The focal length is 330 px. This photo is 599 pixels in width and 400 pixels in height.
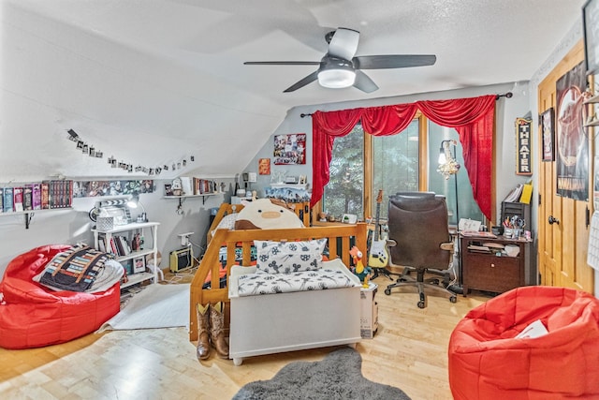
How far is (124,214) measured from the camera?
3.80 metres

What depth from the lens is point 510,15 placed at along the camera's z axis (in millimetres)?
2152

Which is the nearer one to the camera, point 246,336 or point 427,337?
point 246,336

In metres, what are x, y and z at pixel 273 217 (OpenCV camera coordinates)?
(-0.32, 0.22, 4.13)

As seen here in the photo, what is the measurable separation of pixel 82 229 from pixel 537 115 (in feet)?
15.4

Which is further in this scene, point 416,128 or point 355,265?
point 416,128

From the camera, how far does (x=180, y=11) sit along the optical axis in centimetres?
201

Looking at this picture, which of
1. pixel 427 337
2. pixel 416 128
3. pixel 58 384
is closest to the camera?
pixel 58 384

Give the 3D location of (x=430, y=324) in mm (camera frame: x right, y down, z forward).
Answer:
(1138, 1077, 2895)

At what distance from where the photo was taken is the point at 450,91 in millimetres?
4035

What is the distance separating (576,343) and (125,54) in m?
3.25

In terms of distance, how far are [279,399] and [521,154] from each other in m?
3.43

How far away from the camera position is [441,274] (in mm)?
4145

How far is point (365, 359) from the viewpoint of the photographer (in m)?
2.34

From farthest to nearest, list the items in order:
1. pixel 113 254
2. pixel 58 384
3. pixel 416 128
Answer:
pixel 416 128 → pixel 113 254 → pixel 58 384

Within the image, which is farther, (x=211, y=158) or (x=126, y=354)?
(x=211, y=158)

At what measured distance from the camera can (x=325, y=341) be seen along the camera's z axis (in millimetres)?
2371

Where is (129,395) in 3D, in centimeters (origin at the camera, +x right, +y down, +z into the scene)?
(-99, 115, 196)

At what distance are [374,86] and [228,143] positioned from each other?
2502mm

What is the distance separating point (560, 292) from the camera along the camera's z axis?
1.86 meters

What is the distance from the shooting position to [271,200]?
4.46 meters

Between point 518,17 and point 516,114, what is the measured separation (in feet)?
6.00

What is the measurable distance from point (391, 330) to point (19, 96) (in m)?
3.31
